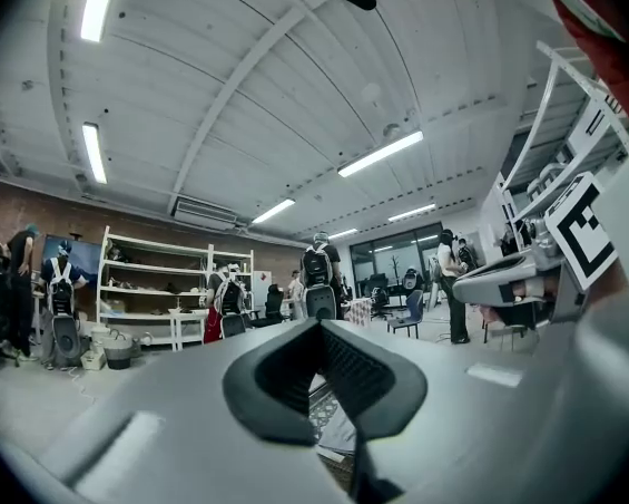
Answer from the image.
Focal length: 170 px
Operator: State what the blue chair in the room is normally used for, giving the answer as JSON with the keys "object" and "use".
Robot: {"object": "blue chair", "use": "sitting on"}
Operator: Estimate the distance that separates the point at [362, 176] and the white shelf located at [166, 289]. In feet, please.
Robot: around 14 ft
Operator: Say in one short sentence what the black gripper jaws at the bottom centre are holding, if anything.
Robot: The gripper jaws aren't holding anything.
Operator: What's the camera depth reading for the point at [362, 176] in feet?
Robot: around 10 ft
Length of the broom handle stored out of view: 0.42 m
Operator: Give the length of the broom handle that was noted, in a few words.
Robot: 0.42 m
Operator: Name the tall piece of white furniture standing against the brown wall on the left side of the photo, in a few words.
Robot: A white shelving unit
